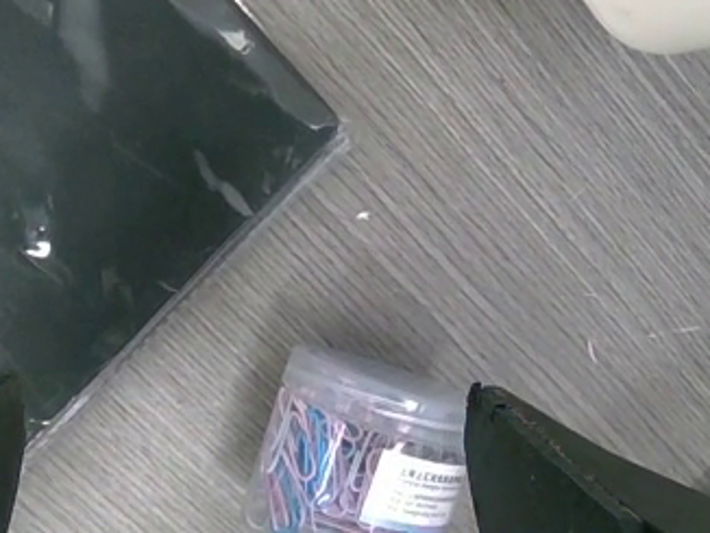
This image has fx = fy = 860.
When you look at this photo, can you tell me which of the two, the point at 284,218 or the point at 373,410, is positioned farther away from the camera that took it?
=> The point at 284,218.
Please determine how far apart the point at 369,481 and the point at 373,410 are.
=> 1.9 centimetres.
Checking: how far is the point at 295,144 from my camera right now?
=> 26.5 centimetres.
whats closer to the camera the point at 486,70 or the point at 369,481
=> The point at 369,481.
How far does the camera sit from the point at 214,214?
=> 25.8 centimetres.
How far from the camera would you say the point at 105,473 is?
=> 25.7 centimetres.
Estimate the real-world distance between the point at 284,218 and the point at 295,144.
=> 2.3 centimetres.
Now find how far the point at 486,70 is from the point at 214,214.
=> 10.1 centimetres.
